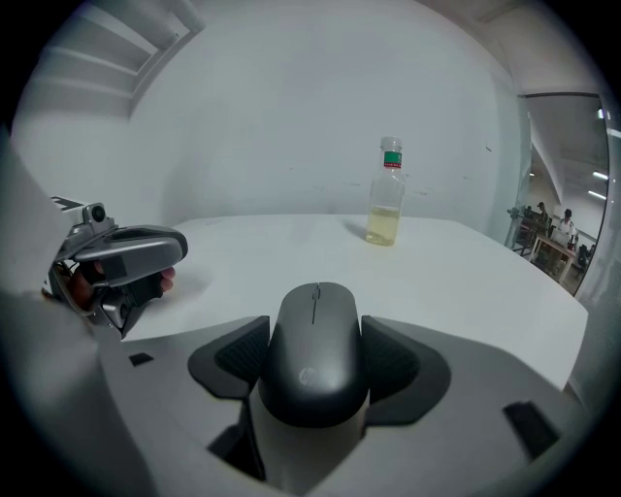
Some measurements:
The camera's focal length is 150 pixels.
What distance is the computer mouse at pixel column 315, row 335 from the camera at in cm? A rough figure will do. 8
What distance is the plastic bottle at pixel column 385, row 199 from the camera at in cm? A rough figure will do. 24
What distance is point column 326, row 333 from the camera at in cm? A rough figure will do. 8
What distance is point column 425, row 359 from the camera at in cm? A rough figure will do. 4
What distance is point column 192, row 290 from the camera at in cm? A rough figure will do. 16
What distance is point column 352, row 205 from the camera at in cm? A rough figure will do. 64
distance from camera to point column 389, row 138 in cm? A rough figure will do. 20
